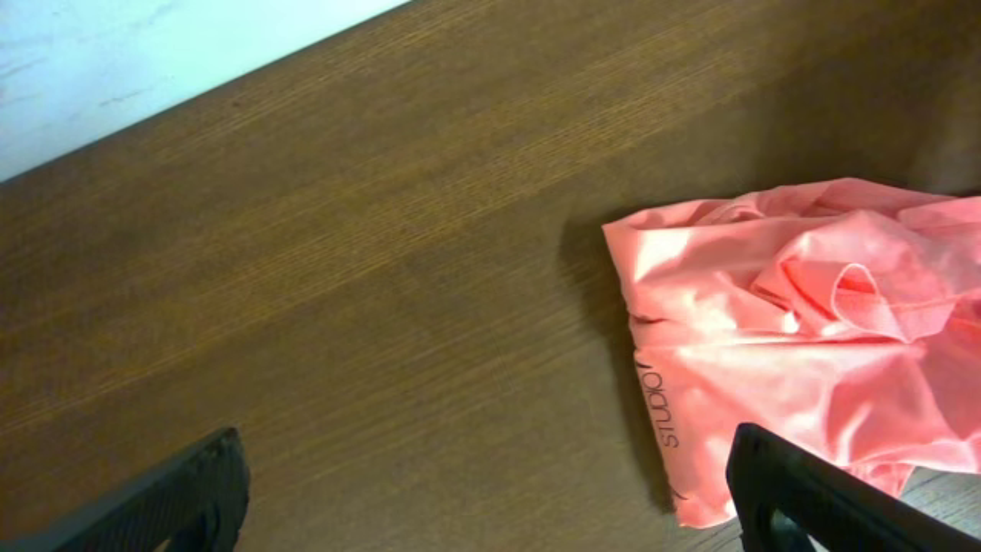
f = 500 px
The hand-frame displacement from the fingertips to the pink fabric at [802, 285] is 15.6cm to the right, 4.2cm down and 15.1cm forward.
